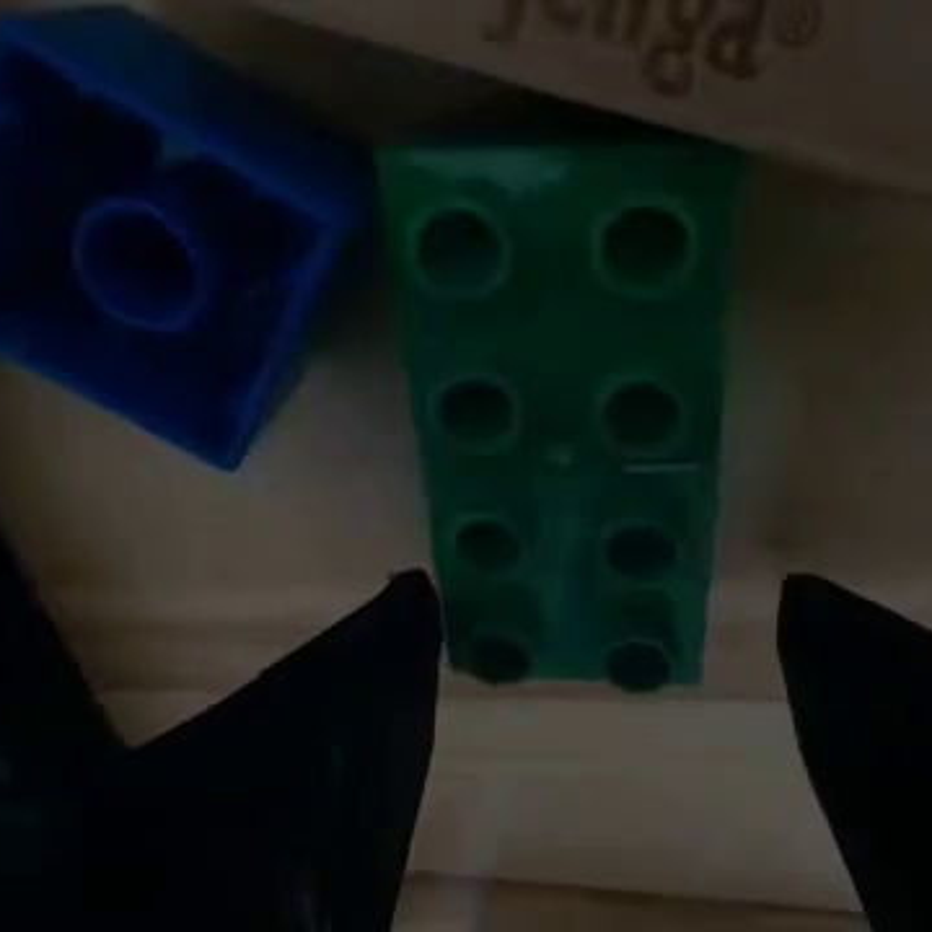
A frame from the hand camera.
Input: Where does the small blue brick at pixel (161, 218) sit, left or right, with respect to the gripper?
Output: left
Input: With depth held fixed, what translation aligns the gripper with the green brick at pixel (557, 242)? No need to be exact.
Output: left 0 in / up 2 in
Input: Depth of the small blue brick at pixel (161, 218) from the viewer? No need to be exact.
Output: 3 in
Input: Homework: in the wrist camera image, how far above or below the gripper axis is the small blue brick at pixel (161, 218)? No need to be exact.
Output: up 2 in
